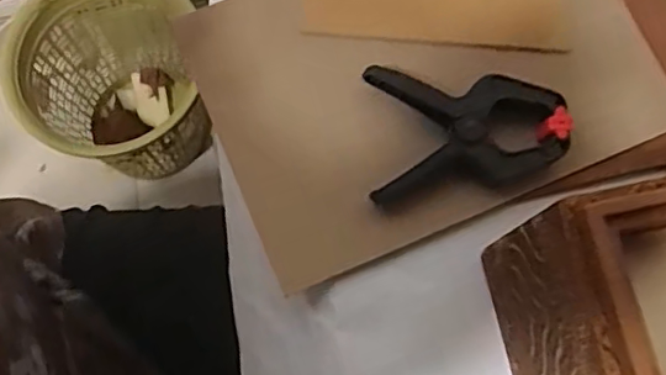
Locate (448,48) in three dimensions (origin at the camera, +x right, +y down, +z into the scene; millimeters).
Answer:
(65, -78, 401)

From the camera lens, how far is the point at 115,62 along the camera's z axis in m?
1.131

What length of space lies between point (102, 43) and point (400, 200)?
886 millimetres

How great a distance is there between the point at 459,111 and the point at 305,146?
8.5cm

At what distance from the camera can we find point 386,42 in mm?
400

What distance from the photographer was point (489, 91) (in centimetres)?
37.8

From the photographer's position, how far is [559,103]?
37.7cm

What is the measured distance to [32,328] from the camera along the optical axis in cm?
26.9

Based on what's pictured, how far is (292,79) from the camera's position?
15.57 inches

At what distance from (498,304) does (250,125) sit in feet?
0.538

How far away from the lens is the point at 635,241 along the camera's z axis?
28.5 centimetres

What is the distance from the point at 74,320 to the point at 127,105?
2.527 ft

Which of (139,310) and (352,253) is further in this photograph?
(139,310)

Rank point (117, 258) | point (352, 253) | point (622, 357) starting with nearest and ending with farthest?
point (622, 357)
point (352, 253)
point (117, 258)

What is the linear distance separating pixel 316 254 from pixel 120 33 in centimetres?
93.4

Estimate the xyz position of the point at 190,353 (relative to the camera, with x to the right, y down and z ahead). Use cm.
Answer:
(-11.0, 12.8, 53.3)

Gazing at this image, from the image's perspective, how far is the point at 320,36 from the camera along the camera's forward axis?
399 mm

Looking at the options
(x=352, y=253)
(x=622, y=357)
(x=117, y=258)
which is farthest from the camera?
(x=117, y=258)

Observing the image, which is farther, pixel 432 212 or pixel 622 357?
pixel 432 212

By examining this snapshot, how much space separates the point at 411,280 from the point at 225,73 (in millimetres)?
155

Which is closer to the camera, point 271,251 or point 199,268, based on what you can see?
point 271,251

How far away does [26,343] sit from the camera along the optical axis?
0.861 ft

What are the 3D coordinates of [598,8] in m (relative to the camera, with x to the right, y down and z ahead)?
(0.153, -0.103, 0.412)
